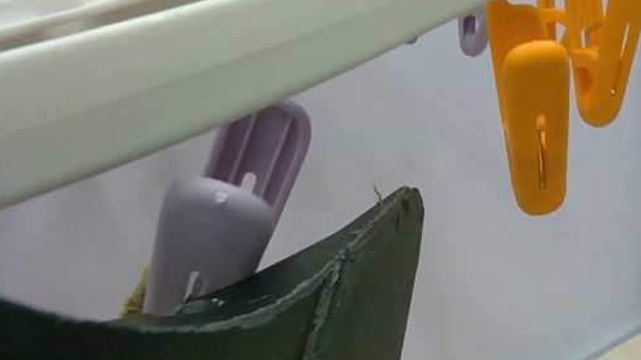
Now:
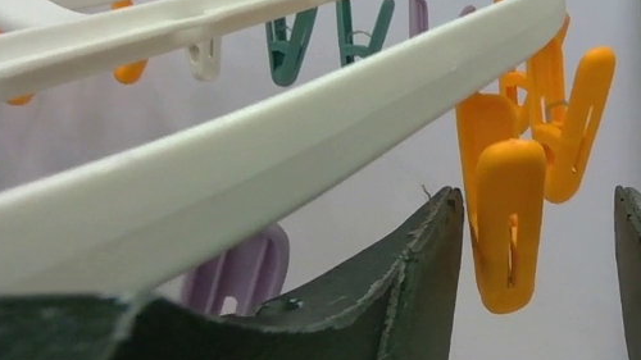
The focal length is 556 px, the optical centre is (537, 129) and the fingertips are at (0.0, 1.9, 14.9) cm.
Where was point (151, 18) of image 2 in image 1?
out of view
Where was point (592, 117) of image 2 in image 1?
[629, 37]
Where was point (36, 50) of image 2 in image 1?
out of view
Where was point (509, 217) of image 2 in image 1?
[537, 119]
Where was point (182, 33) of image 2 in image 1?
out of view
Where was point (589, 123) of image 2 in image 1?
[626, 43]
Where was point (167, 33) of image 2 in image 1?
out of view
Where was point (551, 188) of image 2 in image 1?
[589, 110]
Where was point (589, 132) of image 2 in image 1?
[626, 54]
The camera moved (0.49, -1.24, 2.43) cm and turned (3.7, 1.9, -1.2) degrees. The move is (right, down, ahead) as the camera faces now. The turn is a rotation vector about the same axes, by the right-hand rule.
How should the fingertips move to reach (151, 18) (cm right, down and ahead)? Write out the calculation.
Match in image 1: out of view, so can't triangulate
Depth ~ 17.9 cm
Right of the camera ~ -12.6 cm
Down from the camera ~ -3.6 cm
From the fingertips = (right, down, depth) - fingertips = (-12.6, -3.6, 17.9) - (0.0, 1.9, 14.9) = (-12.6, -5.5, 3.0) cm
Between the fingers? no
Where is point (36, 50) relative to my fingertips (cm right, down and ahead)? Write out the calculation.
Match in image 1: out of view, so can't triangulate
Depth ~ 15.0 cm
Right of the camera ~ -13.7 cm
Down from the camera ~ -2.2 cm
From the fingertips = (right, down, depth) - fingertips = (-13.7, -2.2, 15.0) - (0.0, 1.9, 14.9) = (-13.7, -4.1, 0.1) cm
Between the fingers? no
